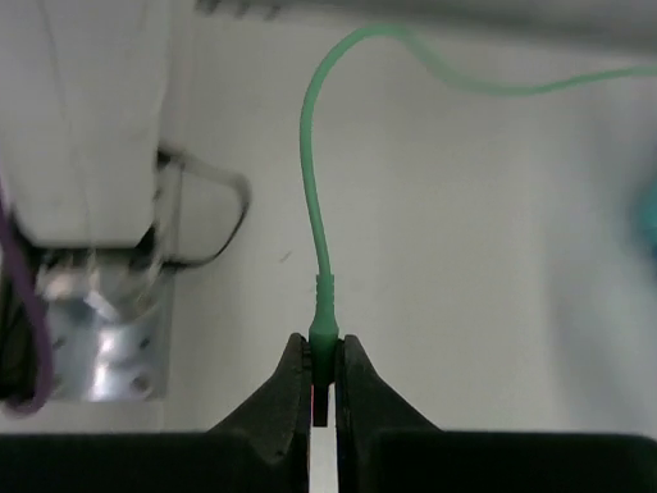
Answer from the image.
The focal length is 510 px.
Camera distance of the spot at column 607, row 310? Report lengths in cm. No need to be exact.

45 cm

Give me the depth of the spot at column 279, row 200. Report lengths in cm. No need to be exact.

43 cm

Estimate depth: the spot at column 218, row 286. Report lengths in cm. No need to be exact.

40 cm

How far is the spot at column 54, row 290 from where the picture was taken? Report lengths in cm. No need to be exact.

27 cm

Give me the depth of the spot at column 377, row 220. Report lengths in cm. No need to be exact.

44 cm

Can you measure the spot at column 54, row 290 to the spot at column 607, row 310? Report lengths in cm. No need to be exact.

44 cm

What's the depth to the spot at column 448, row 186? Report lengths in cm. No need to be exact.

46 cm

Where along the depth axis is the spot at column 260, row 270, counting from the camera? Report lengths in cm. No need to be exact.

41 cm

